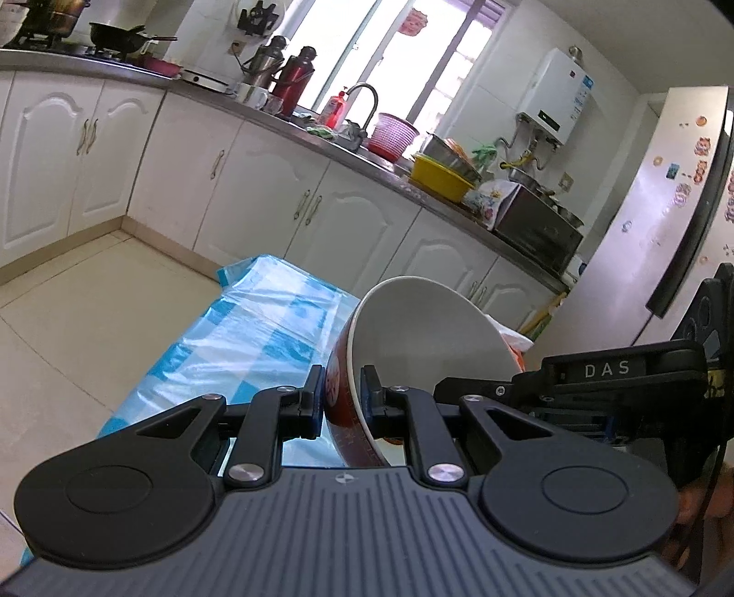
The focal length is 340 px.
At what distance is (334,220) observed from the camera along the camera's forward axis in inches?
47.87

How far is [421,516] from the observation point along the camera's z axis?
0.161ft

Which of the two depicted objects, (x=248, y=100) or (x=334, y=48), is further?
(x=334, y=48)

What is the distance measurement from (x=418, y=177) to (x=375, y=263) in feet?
1.194

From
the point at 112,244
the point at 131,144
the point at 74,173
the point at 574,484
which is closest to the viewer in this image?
the point at 574,484

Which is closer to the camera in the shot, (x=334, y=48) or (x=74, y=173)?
(x=74, y=173)

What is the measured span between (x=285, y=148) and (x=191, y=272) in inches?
24.92

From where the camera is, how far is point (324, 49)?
146.9 cm

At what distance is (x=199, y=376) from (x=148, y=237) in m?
1.238

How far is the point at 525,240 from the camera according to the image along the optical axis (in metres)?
1.389

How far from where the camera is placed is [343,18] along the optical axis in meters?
1.392

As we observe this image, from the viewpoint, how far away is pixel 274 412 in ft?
0.279

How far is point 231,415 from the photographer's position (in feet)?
0.286

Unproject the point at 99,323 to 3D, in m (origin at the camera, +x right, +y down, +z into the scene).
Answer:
(-0.772, 0.088, 0.836)

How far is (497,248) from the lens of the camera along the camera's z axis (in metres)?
1.253

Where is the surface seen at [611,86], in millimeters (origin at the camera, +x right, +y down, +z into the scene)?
(1571, -1263, 1325)

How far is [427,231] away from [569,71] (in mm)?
1280

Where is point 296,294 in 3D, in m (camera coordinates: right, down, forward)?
(-0.081, -0.001, 0.495)

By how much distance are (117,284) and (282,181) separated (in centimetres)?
70.8

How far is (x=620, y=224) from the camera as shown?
0.841m

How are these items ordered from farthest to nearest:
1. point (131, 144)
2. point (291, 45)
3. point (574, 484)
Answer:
point (291, 45), point (131, 144), point (574, 484)

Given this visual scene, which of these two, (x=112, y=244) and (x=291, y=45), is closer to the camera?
(x=112, y=244)

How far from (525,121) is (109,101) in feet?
6.043
